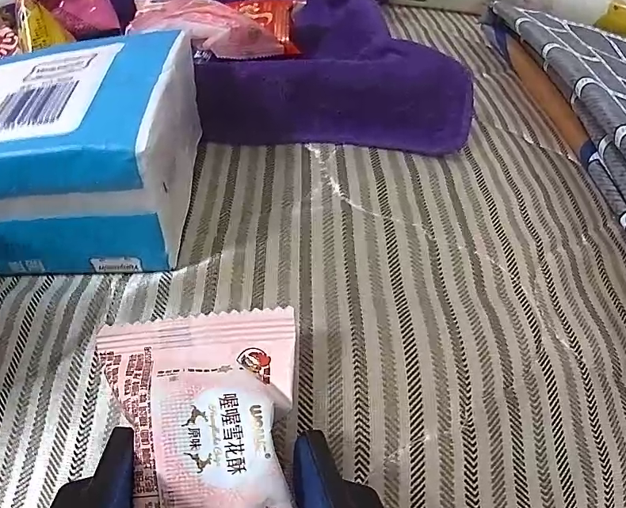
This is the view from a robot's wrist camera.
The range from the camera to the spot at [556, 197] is 21 centimeters.
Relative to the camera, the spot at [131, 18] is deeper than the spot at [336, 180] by 13 centimeters.
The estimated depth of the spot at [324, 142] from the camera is 22 centimeters.
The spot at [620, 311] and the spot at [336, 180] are 13 centimeters apart.
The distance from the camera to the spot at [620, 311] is 17 centimeters.
